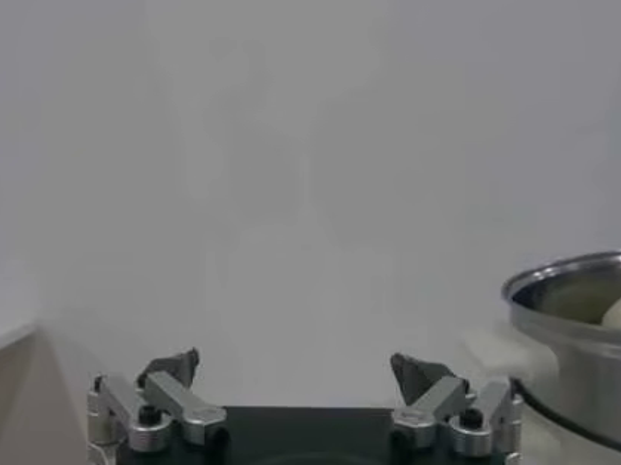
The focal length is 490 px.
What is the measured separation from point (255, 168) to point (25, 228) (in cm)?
35.8

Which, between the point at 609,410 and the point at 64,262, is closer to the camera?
the point at 609,410

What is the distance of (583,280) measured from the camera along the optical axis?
0.476m

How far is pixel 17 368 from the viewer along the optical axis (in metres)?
0.719

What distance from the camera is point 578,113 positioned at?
68.1 centimetres

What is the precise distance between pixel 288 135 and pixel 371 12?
200 millimetres

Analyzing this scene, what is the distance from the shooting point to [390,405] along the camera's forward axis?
0.708 metres

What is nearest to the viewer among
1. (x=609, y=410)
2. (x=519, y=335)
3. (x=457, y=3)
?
(x=609, y=410)

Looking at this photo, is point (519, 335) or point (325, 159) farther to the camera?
point (325, 159)

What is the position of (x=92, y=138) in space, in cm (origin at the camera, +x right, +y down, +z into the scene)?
(-31.7, -13.7, 68.8)

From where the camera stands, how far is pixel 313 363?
712 millimetres

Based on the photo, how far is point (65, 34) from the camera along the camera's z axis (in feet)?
2.219

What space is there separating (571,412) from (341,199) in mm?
423

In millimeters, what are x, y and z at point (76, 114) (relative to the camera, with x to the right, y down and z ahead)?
(-340, -171, 686)

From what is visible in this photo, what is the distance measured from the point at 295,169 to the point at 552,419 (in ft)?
1.484

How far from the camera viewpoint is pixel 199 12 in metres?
0.675

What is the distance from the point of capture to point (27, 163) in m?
0.692

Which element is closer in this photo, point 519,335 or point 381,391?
point 519,335

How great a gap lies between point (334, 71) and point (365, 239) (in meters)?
0.236

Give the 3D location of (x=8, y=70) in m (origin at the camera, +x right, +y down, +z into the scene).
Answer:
(-0.440, -0.236, 0.680)

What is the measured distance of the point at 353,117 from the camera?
685mm

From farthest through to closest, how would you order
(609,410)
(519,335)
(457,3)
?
(457,3)
(519,335)
(609,410)

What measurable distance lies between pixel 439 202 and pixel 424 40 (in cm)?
22.0
